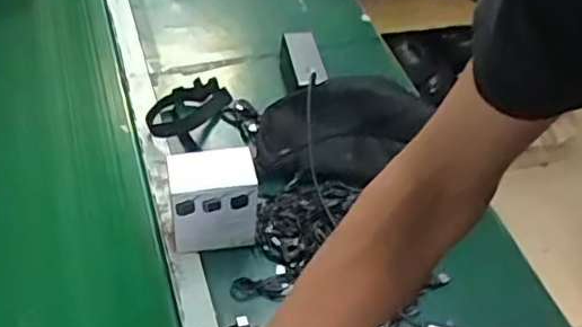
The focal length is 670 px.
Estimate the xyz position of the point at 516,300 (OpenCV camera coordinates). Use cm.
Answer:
(24.6, 15.2, 76.7)

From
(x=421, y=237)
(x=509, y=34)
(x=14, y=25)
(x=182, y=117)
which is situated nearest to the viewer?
(x=509, y=34)

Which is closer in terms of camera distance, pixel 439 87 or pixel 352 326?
pixel 352 326

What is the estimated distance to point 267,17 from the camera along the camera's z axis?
3.861 feet

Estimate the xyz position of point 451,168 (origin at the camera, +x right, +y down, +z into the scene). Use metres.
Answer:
(0.107, 0.004, 0.467)

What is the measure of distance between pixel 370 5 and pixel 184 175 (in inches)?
41.08

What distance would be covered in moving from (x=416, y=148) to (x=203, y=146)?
0.513 m

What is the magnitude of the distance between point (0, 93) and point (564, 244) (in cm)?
135.3

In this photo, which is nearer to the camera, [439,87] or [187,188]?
[187,188]

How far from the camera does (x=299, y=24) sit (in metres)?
1.213

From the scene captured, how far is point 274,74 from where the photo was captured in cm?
107.3

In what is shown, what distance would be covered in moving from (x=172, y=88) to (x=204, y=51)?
0.118 m

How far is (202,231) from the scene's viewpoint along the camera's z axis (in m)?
0.784

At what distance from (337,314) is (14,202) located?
1.884 ft

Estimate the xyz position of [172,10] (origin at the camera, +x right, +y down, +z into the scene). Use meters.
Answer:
(-0.207, -0.264, 1.158)

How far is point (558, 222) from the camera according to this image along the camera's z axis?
1.693 m

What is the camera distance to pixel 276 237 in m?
0.828

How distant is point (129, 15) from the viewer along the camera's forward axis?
1.191 metres

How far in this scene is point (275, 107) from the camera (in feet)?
3.149

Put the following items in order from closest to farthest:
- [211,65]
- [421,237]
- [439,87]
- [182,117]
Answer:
[421,237] → [182,117] → [211,65] → [439,87]

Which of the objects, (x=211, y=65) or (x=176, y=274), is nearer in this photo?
(x=176, y=274)

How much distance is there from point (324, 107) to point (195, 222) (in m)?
0.252

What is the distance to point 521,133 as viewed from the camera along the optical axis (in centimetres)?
45.2
